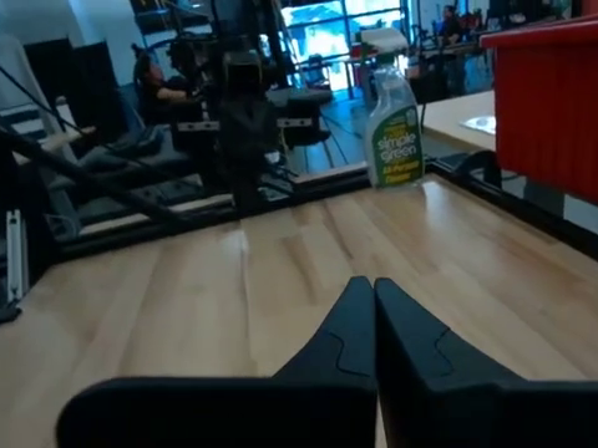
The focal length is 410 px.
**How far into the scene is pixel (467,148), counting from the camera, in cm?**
Approximately 81.9 cm.

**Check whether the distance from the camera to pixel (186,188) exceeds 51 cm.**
yep

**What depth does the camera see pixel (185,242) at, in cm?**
That's 72.0 cm.

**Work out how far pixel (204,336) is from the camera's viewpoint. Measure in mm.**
Pixel (204,336) sits about 455 mm away.

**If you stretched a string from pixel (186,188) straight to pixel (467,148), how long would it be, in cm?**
I get 69.5 cm.

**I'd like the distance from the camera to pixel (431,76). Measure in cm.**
404.5 cm or so.

